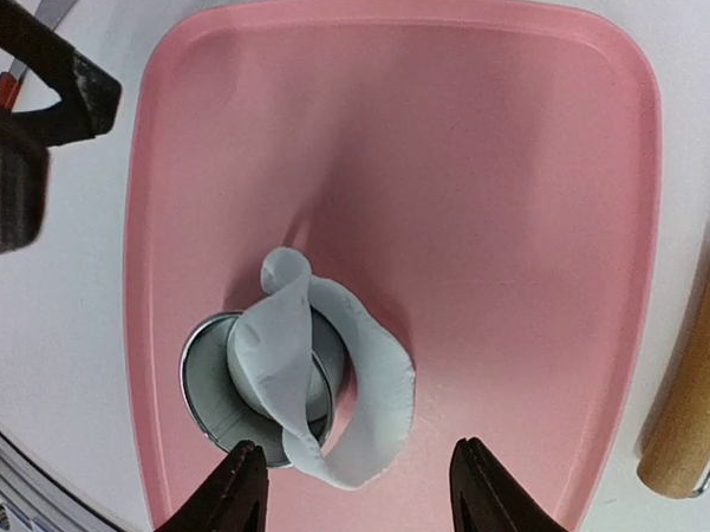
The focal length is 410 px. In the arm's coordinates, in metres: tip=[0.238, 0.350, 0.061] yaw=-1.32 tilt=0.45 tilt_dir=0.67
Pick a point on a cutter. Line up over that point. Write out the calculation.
Cutter: pixel (208, 408)
Going straight down, the gripper lands at: (397, 379)
Offset right in the picture ~ -0.071 m
Offset up in the picture ~ -0.011 m
Picture right, in the arm's axes = (cos(yaw), sin(yaw)) = (cos(-1.32), sin(-1.32)) = (0.248, -0.969)
Picture up, in the arm's axes = (-sin(yaw), cos(yaw)) = (0.969, 0.248)
Move = offset right * picture right + offset up * picture up = -0.071 * (0.248, -0.969) + (-0.011) * (0.969, 0.248) = (-0.028, 0.066) m
Goal = tip + move = (0.238, 0.350) + (-0.028, 0.066) = (0.210, 0.416) m
Distance to move = sqrt((-0.028)**2 + 0.066**2) = 0.072 m
Lined up before moving (within 0.02 m)? 0.072 >= 0.02, so no
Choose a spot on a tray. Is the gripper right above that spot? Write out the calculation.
Tray: pixel (467, 146)
Going straight down, the gripper lands at: (397, 379)
Offset right in the picture ~ 0.026 m
Offset up in the picture ~ 0.088 m
Picture right, in the arm's axes = (cos(yaw), sin(yaw)) = (cos(-1.32), sin(-1.32)) = (0.248, -0.969)
Picture up, in the arm's axes = (-sin(yaw), cos(yaw)) = (0.969, 0.248)
Move = offset right * picture right + offset up * picture up = 0.026 * (0.248, -0.969) + 0.088 * (0.969, 0.248) = (0.092, -0.003) m
Goal = tip + move = (0.238, 0.350) + (0.092, -0.003) = (0.330, 0.347) m
Distance to move = sqrt(0.092**2 + (-0.003)**2) = 0.092 m
Lined up (within 0.02 m)? 0.092 >= 0.02, so no
